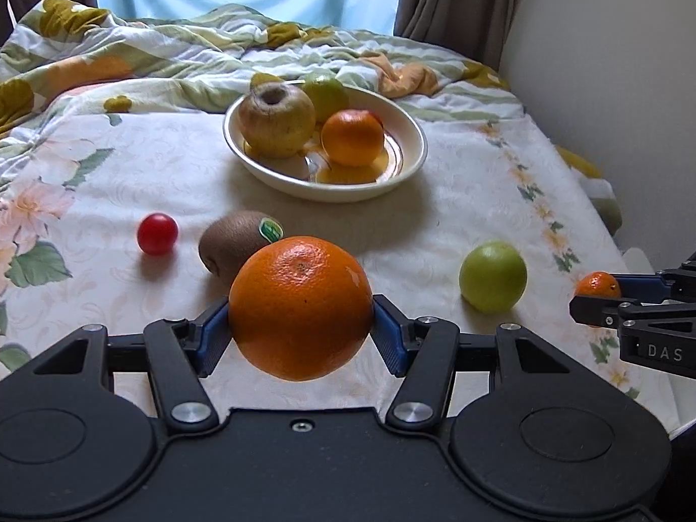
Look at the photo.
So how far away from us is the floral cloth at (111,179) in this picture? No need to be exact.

about 32 centimetres

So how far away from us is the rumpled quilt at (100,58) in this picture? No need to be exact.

about 78 centimetres

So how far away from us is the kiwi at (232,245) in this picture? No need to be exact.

about 23 centimetres

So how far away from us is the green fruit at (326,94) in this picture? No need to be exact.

about 37 centimetres

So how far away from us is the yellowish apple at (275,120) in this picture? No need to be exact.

about 31 centimetres

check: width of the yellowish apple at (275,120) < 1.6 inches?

no

